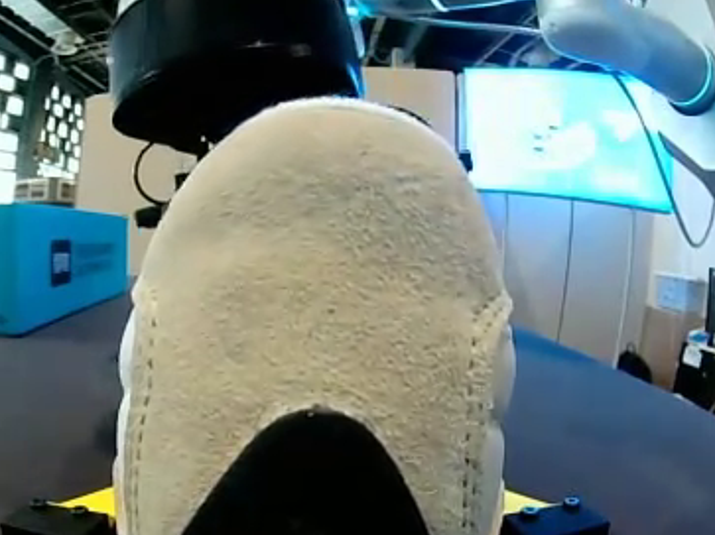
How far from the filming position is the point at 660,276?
2447mm

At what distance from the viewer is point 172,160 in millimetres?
2325

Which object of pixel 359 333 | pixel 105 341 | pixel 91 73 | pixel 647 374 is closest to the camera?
pixel 359 333

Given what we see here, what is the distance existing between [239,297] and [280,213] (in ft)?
0.042

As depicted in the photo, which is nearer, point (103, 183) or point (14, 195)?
point (103, 183)

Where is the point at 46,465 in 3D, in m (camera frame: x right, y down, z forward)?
(-0.139, 0.085, 0.132)

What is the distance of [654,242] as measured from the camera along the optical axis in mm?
2450

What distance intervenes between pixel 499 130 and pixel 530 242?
755 mm

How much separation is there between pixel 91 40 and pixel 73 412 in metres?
5.985

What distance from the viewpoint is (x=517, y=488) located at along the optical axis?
0.538 feet

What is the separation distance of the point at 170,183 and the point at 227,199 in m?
2.607

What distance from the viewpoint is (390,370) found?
5.3 centimetres

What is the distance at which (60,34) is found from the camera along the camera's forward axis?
146.33 inches

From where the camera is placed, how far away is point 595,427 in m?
0.237

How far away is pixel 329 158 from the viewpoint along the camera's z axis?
0.184 ft

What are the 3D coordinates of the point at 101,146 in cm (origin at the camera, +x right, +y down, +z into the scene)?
(-163.9, -86.1, 229.4)

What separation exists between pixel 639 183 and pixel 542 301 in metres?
1.006

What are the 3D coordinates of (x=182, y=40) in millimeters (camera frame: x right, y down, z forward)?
(-38, -55, 81)

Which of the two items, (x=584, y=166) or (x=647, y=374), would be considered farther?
(x=647, y=374)

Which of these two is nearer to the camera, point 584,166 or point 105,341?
point 105,341

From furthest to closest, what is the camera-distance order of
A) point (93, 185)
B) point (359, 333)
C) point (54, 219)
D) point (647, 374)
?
1. point (93, 185)
2. point (647, 374)
3. point (54, 219)
4. point (359, 333)

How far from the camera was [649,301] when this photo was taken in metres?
2.495

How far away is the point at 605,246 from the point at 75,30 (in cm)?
604.0
